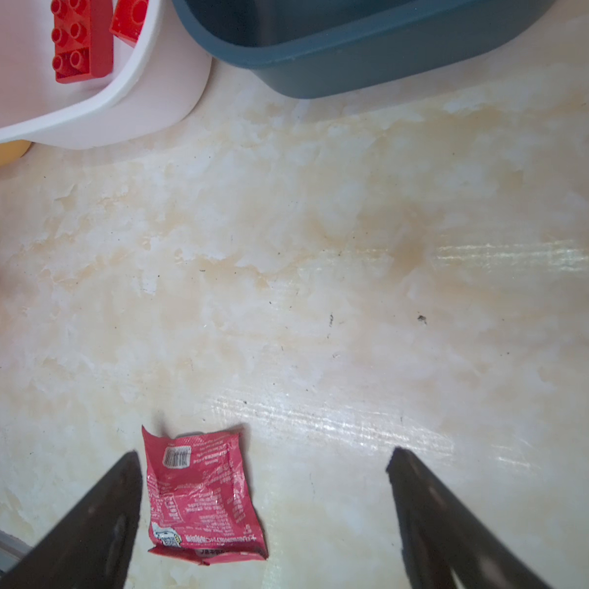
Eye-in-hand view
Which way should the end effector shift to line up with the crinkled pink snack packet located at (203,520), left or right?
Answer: left
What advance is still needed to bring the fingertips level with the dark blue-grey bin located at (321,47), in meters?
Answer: 0.070 m
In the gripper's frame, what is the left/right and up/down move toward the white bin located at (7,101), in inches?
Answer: left: 6.6 in, then up: 3.5 in
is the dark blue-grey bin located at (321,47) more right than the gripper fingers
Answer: yes
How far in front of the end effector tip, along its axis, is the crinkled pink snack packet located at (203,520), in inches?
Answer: 2.3 in
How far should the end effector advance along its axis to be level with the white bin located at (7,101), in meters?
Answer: 0.185 m
